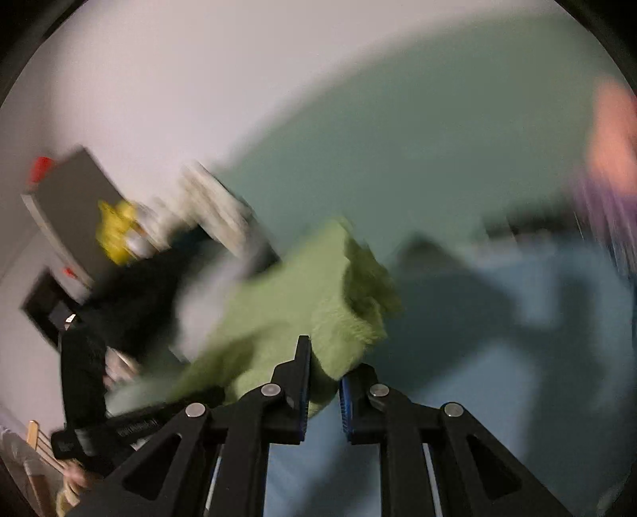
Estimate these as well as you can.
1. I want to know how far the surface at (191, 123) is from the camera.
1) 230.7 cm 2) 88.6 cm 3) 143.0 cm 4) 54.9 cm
4) 54.9 cm
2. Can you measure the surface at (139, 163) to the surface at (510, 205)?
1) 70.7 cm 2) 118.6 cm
2) 118.6 cm
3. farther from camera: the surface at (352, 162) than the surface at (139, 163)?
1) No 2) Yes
1) No
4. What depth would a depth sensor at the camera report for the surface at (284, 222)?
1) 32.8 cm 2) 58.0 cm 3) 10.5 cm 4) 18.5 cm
2) 58.0 cm
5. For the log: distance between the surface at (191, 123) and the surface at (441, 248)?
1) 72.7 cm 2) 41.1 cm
1) 72.7 cm
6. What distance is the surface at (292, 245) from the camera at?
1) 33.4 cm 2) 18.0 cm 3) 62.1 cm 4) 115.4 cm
3) 62.1 cm
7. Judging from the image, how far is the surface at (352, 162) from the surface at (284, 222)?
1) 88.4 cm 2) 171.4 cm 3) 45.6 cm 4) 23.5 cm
4) 23.5 cm
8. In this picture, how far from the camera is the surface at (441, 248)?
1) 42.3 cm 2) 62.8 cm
1) 42.3 cm
